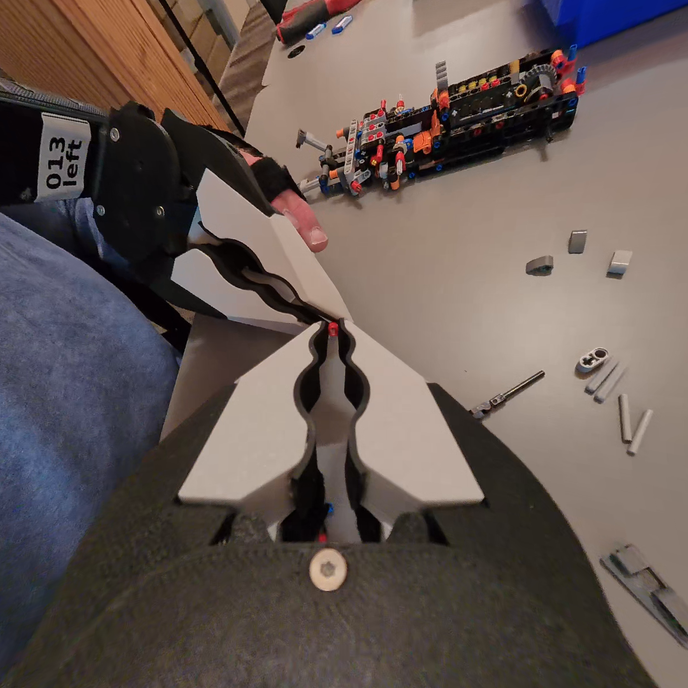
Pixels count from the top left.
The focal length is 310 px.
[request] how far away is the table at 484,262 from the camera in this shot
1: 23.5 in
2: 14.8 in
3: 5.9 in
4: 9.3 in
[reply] 4
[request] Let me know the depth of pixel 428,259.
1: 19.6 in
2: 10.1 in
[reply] 2
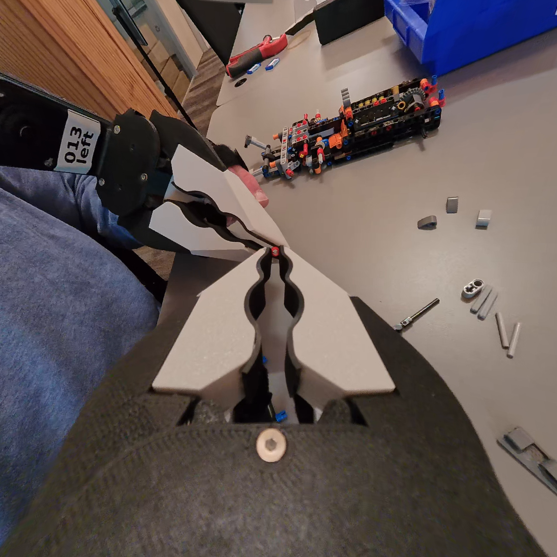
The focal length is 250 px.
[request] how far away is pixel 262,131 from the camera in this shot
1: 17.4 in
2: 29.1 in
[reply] 1
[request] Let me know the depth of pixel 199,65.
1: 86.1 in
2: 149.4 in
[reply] 2
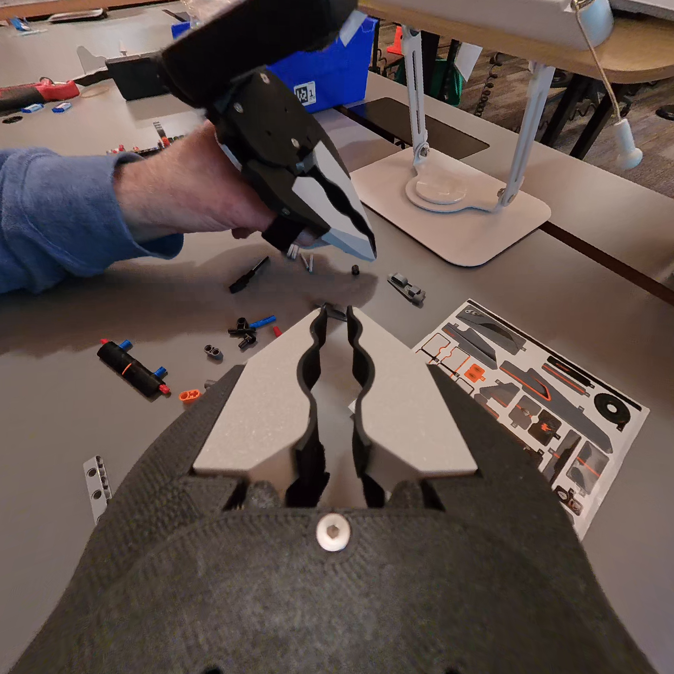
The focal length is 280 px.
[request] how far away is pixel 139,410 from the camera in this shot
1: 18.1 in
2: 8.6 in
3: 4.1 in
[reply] 2
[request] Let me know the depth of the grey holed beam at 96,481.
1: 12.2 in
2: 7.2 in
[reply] 2
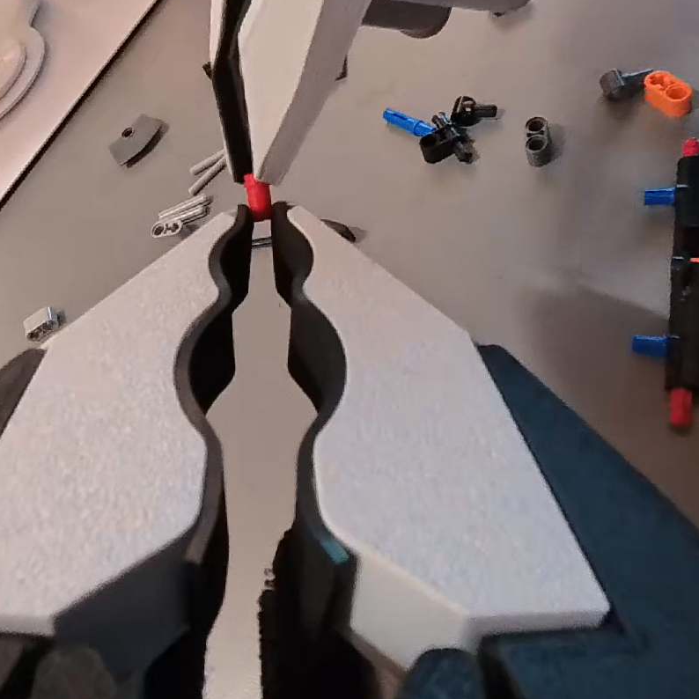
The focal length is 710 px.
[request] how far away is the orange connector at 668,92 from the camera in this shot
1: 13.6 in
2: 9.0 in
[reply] 2
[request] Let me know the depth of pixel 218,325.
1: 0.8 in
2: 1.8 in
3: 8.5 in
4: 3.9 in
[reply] 4
